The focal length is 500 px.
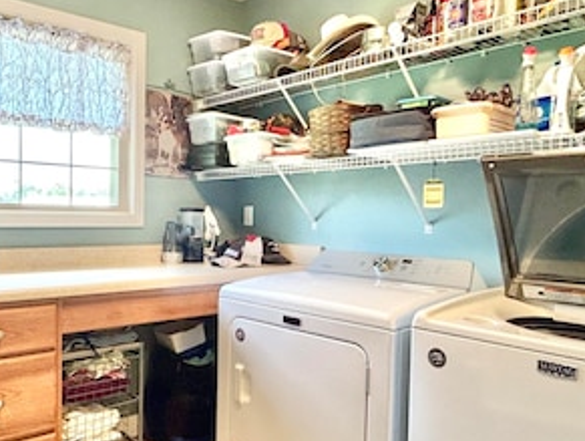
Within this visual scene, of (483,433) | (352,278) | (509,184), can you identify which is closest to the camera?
(483,433)

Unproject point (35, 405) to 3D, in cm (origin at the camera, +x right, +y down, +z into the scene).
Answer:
(-91, 65, 160)

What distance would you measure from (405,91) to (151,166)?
1301 mm

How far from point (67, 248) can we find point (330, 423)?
4.83 feet

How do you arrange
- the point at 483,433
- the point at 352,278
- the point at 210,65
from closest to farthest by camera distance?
the point at 483,433
the point at 352,278
the point at 210,65

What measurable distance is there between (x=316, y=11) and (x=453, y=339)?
6.39 feet

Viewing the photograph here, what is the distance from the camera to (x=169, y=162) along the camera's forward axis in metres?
2.74

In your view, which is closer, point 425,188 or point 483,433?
point 483,433

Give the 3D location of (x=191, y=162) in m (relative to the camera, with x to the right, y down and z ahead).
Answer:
(-0.59, -0.32, 2.79)

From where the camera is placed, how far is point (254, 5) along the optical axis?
3.05 metres

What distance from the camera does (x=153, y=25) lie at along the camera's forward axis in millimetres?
2645

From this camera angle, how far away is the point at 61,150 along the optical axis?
93.2 inches

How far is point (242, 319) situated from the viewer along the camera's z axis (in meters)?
1.86

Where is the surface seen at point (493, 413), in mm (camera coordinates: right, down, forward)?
(464, 472, 1313)

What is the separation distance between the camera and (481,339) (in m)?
1.35

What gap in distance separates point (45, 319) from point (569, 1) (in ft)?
6.32

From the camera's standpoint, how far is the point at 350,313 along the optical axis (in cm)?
159

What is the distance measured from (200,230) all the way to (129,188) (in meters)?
0.45

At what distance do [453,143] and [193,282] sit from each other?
112 centimetres

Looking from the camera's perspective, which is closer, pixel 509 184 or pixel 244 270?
pixel 509 184

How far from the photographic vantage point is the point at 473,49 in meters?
2.09

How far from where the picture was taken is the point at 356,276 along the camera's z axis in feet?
7.67

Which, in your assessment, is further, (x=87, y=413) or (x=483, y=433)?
(x=87, y=413)
